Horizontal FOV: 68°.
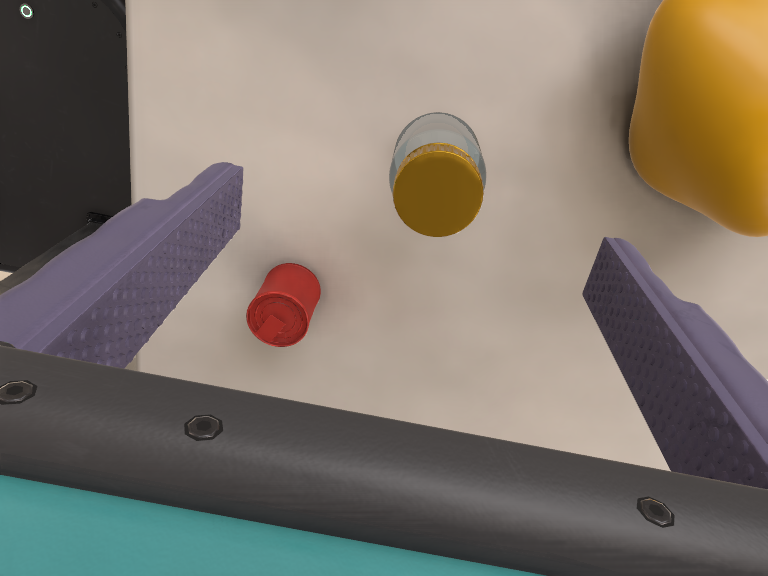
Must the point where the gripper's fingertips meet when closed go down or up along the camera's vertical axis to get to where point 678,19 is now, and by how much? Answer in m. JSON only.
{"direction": "up", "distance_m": 0.132}

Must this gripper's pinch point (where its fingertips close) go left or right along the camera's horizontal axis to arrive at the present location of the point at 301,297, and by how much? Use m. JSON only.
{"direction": "left", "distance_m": 0.077}

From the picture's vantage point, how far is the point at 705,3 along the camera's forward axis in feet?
1.039

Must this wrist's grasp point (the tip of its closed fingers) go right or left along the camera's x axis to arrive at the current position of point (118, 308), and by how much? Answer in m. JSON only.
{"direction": "left", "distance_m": 0.069}

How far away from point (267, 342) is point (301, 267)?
0.070 m

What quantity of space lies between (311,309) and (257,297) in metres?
0.045

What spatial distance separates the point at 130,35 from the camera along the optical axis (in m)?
0.411

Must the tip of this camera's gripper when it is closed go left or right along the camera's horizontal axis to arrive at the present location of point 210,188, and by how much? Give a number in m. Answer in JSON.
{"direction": "left", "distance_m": 0.066}

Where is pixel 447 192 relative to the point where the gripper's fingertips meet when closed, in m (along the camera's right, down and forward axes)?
(0.026, -0.037, 0.135)

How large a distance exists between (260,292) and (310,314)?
0.140ft

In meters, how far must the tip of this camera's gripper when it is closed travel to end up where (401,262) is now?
0.269

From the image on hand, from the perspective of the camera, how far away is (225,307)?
0.509 meters

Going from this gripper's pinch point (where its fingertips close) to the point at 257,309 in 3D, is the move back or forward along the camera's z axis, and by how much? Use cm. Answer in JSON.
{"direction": "forward", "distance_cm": 24.1}

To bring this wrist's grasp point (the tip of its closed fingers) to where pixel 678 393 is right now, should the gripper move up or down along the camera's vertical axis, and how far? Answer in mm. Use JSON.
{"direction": "down", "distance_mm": 46}

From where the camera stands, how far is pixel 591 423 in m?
0.536

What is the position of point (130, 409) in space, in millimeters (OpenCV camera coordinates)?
(-32, 15, 73)

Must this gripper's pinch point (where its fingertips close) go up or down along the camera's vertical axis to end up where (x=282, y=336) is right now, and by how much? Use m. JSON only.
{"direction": "down", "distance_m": 0.059}

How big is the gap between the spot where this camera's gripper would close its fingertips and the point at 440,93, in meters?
0.240

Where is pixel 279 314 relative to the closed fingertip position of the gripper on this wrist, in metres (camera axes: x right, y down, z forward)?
(-0.094, 0.041, 0.241)

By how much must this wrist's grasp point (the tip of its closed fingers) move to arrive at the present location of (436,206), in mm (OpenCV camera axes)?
(20, -29, 139)
